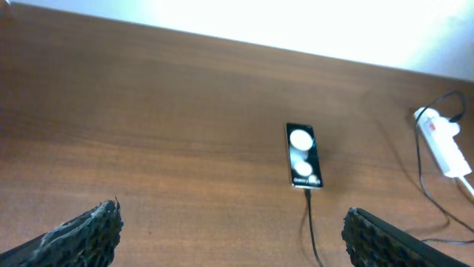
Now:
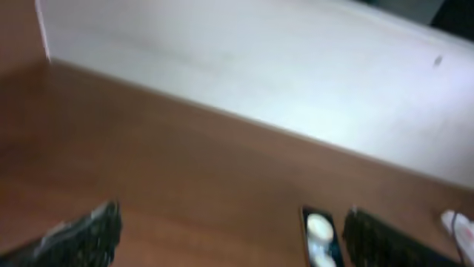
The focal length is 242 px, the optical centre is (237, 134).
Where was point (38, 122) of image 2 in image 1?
[34, 83]
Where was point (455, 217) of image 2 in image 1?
[422, 112]
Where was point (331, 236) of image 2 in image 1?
[311, 146]
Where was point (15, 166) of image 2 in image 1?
[34, 130]
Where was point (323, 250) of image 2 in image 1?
[302, 157]
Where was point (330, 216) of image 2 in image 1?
[311, 128]
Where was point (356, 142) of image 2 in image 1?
[343, 49]
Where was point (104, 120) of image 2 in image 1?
[93, 70]
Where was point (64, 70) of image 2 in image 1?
[31, 16]
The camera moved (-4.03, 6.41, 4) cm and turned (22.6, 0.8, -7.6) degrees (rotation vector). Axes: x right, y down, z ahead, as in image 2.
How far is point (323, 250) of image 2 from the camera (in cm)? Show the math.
In image 1: (302, 157)
Lens distortion: small
With the camera's turn undone = (302, 157) rotated by (-22.6, -0.8, 7.6) degrees = (296, 272)
Parallax in x = 296 − 323 = -27 px
Pixels from centre = 296 − 237 = 59 px
Depth = (focal length × move right − pixels from centre × move ahead) / parallax = (242 × (-4.03) − 59 × 4) / (-27) = (-975.26 − 236) / (-27) = -1211.26 / (-27) = 44.9 cm
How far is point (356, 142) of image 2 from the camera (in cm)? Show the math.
In image 1: (343, 49)
Lens distortion: small
With the camera's turn undone = (343, 49) rotated by (-22.6, -0.8, 7.6) degrees = (338, 161)
Parallax in y = 161 − 142 = 19 px
Pixels from centre = 161 − 134 = 27 px
Depth = (focal length × move down − pixels from centre × move ahead) / parallax = (242 × 6.41 − 27 × 4) / 19 = (1551.22 − 108) / 19 = 1443.22 / 19 = 76.0 cm
